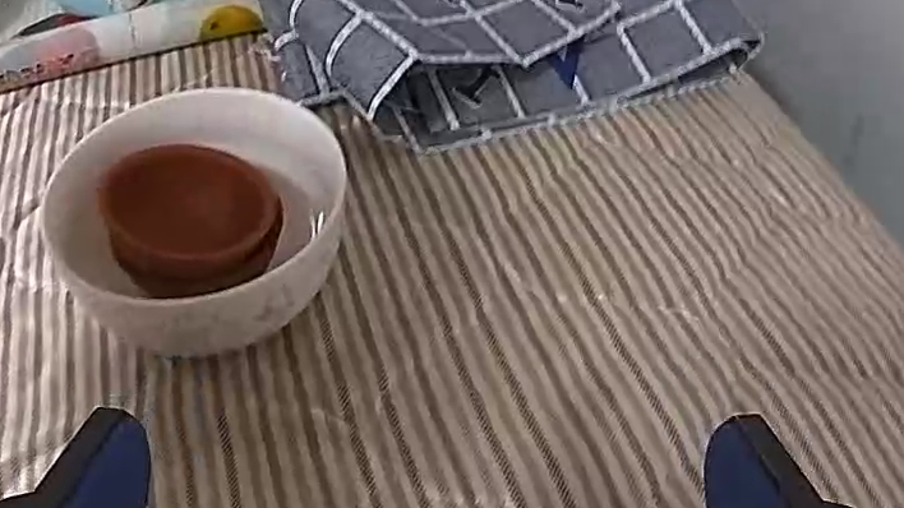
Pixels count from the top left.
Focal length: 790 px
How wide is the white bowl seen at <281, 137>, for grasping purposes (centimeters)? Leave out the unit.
12
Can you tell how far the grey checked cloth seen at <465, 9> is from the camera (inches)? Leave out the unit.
17
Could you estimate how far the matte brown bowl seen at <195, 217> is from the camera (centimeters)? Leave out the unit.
30
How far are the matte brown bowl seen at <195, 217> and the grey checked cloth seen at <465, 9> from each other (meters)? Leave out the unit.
0.21
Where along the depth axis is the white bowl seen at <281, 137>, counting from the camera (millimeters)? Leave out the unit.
329
